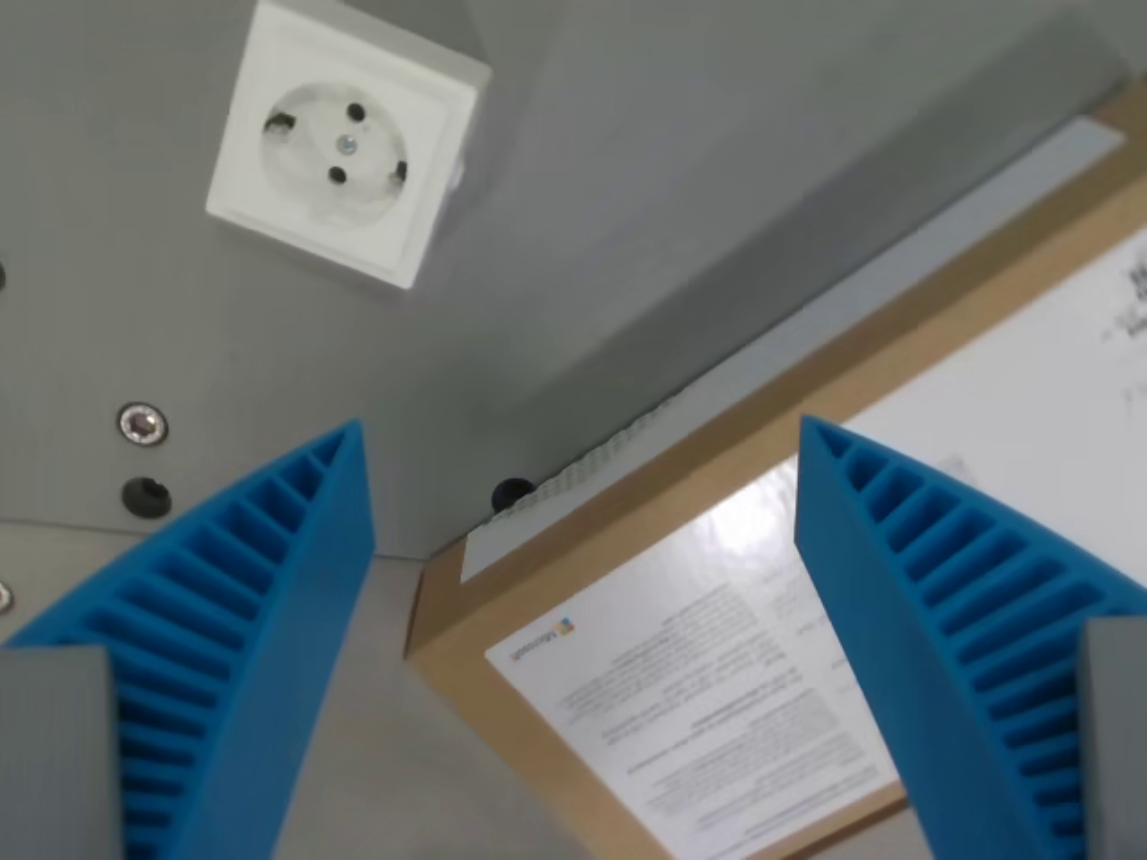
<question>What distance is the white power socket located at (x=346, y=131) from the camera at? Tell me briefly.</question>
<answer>It's 31.3 cm away.</answer>
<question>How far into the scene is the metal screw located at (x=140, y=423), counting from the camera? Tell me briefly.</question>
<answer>The metal screw located at (x=140, y=423) sits about 38.9 cm away.</answer>
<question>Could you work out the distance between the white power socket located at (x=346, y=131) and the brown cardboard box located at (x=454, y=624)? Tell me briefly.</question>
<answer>15.7 cm or so.</answer>
